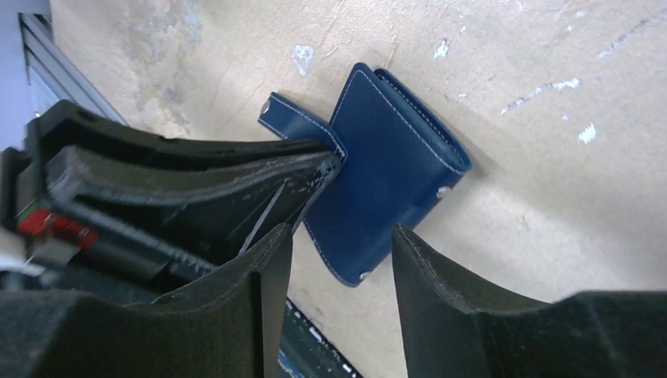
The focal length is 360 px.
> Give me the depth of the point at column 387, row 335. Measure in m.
0.244 meters
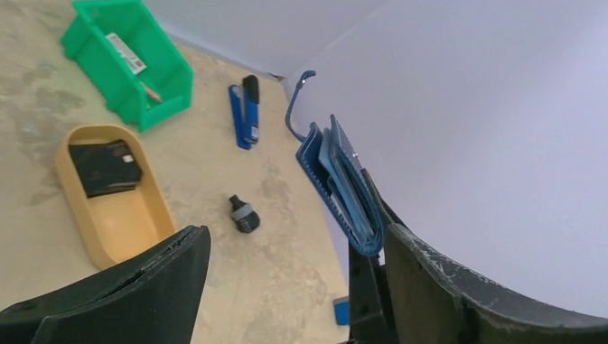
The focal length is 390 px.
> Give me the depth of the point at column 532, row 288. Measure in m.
0.663 meters
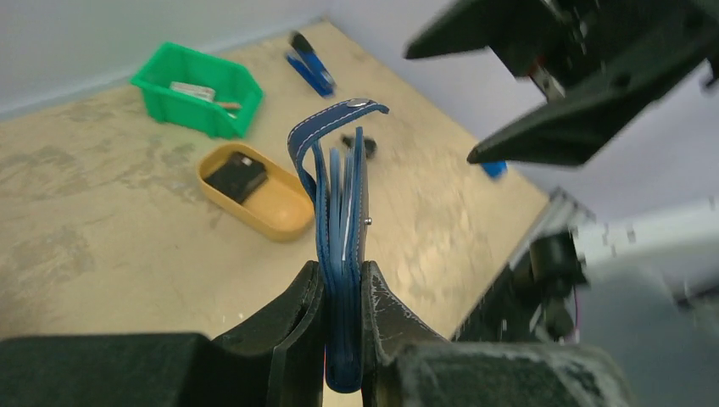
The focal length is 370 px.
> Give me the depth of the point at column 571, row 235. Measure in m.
0.517 meters
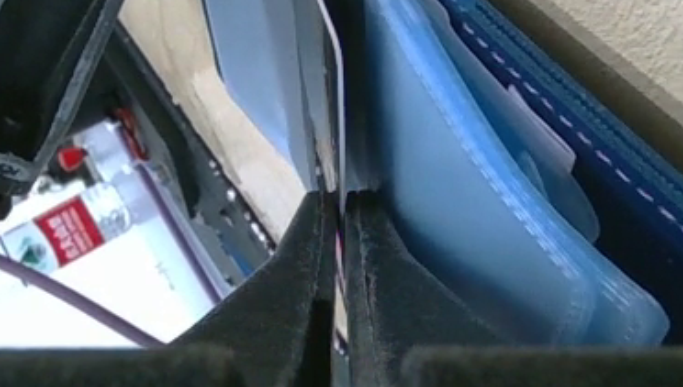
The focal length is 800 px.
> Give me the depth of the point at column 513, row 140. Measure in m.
0.102 meters
